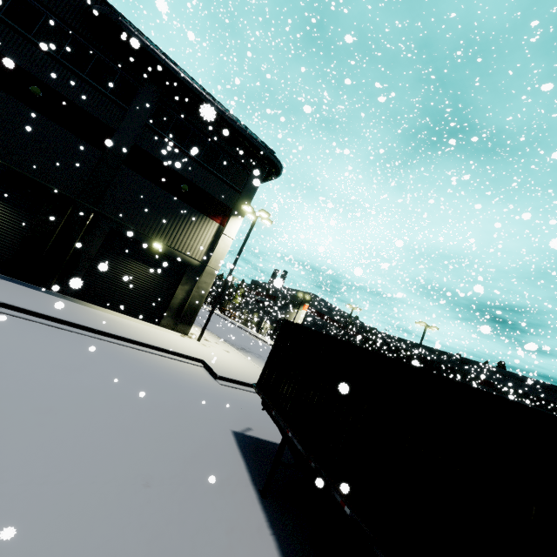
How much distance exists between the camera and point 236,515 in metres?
4.95

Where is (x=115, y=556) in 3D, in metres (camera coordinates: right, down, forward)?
(-1.99, 3.39, 3.40)

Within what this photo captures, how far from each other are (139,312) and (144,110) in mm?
11966

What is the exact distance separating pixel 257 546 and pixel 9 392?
5561 mm

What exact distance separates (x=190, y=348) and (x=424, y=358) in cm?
4211

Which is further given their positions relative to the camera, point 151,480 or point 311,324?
point 311,324

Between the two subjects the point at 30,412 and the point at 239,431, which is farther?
the point at 239,431

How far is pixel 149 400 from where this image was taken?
7824 millimetres

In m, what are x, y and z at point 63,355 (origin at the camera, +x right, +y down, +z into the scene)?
(-6.43, 2.30, 8.31)

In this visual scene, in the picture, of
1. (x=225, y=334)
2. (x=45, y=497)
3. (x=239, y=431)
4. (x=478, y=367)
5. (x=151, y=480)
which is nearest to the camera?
(x=45, y=497)

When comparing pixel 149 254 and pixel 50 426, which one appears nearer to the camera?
pixel 50 426

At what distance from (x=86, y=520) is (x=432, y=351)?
59.1m

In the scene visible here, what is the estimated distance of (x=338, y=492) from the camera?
13.6 ft

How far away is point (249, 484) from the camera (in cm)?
602

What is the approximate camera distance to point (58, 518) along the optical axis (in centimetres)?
355

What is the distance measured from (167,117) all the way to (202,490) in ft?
62.5

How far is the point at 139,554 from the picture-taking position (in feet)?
11.7

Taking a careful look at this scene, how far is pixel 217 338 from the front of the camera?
23672 millimetres

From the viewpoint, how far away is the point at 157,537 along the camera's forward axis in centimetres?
389

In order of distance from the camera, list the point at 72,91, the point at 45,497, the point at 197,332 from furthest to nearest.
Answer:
the point at 197,332, the point at 72,91, the point at 45,497

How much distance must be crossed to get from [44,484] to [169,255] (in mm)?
15146

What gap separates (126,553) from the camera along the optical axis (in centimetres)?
351

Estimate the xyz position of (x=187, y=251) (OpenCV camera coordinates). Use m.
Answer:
(-6.06, -1.83, 18.56)
